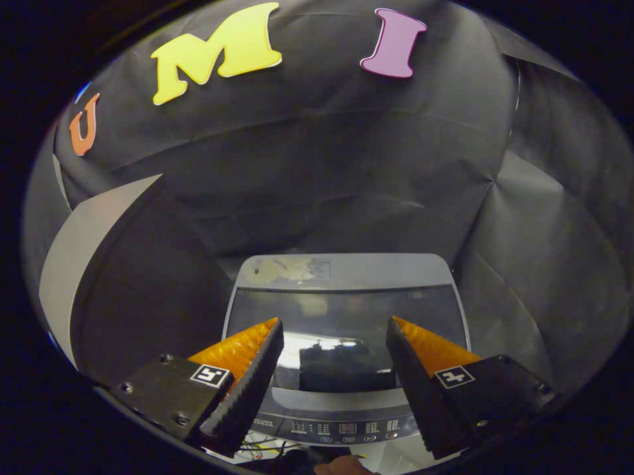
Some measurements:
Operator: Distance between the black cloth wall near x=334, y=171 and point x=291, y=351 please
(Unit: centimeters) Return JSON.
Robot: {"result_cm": 54.5}
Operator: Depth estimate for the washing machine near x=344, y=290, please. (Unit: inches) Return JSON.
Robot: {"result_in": 11.3}
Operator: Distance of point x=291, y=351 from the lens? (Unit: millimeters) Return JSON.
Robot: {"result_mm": 248}
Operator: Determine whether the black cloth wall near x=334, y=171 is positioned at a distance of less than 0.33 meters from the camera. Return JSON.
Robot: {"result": false}
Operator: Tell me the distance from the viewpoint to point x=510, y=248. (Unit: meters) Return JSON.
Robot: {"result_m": 0.392}
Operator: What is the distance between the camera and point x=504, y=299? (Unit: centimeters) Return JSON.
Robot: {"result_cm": 41.0}
